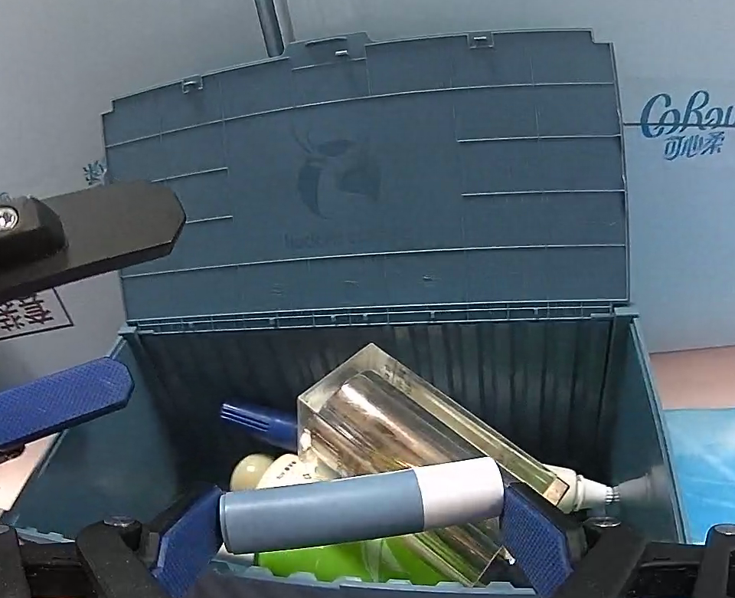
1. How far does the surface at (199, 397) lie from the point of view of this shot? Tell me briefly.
The estimated depth of the surface at (199, 397) from the camera is 24.8 cm.
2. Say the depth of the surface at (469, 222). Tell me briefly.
The range from the camera to the surface at (469, 222) is 19.7 cm.
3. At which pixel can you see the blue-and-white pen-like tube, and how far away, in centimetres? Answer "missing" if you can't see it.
(356, 507), 11.4 cm
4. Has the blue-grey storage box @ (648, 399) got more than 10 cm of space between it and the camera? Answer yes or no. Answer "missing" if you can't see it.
yes
